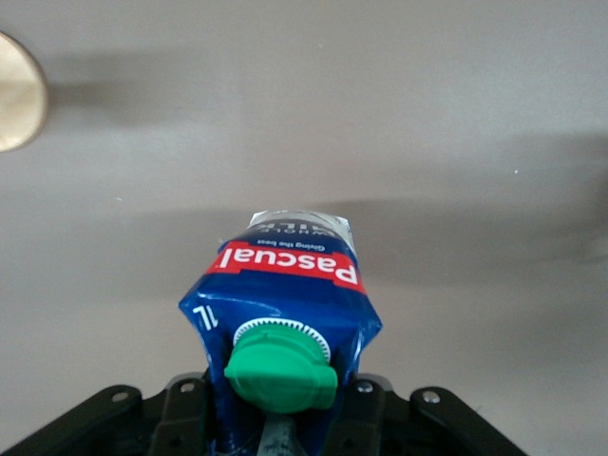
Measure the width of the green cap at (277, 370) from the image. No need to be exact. 3 centimeters
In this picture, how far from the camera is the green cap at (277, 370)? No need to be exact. 11 centimeters
